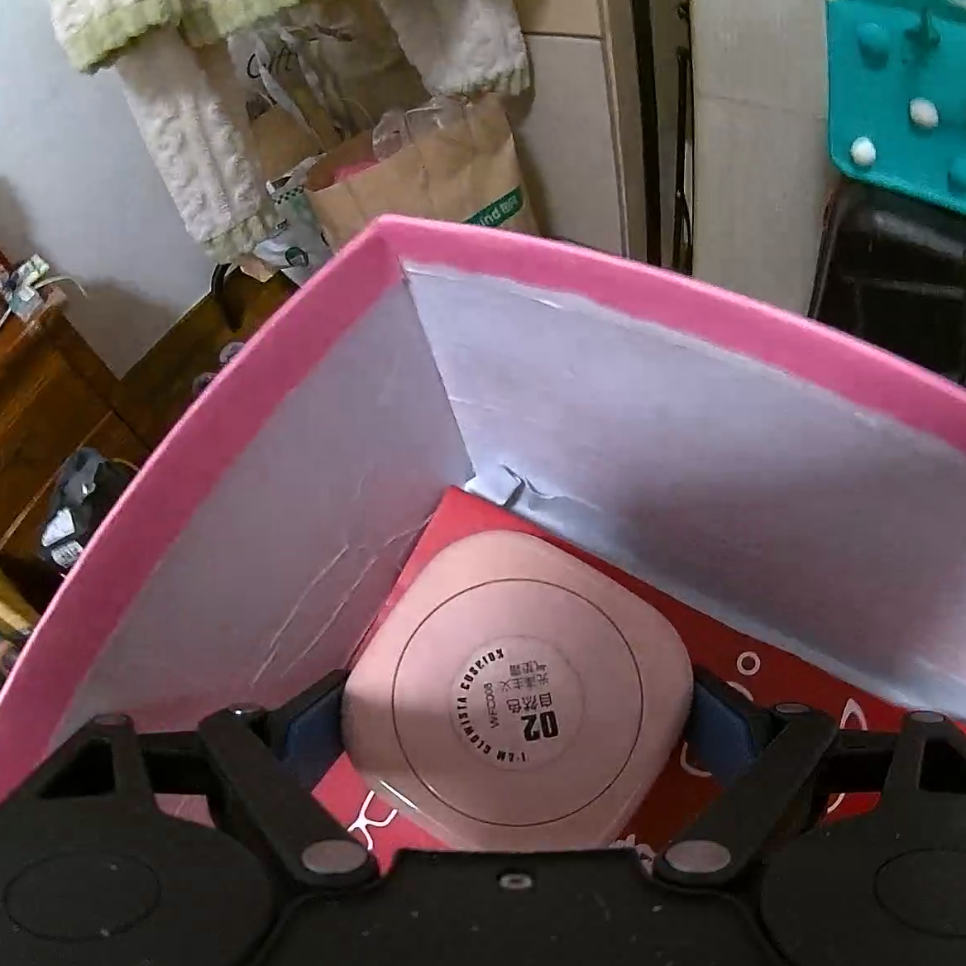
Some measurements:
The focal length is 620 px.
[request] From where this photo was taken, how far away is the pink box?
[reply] Approx. 94 mm
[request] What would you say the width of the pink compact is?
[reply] Approx. 61 mm
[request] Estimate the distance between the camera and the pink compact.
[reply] Approx. 112 mm
